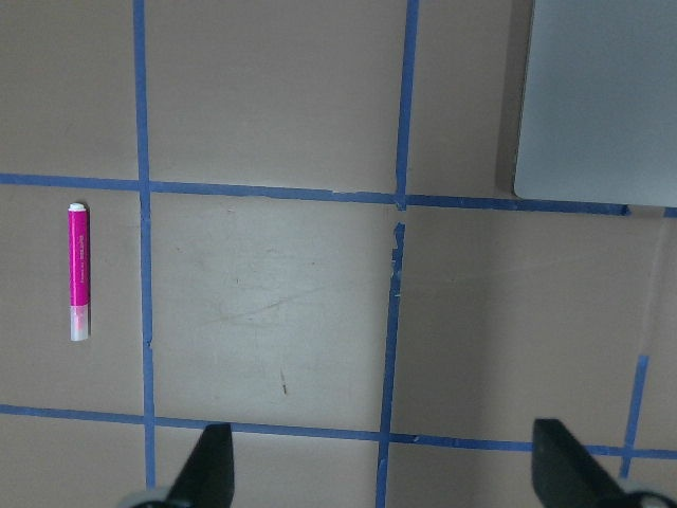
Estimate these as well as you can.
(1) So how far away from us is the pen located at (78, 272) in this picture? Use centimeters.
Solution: 47.2 cm
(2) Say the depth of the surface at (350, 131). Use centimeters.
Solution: 44.5 cm
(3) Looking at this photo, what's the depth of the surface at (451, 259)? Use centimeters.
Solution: 46.2 cm
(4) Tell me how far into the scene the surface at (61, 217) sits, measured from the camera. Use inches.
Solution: 18.6 in
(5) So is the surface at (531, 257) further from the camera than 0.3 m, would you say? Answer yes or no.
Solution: Yes
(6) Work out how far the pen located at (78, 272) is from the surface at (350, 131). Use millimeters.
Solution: 292 mm
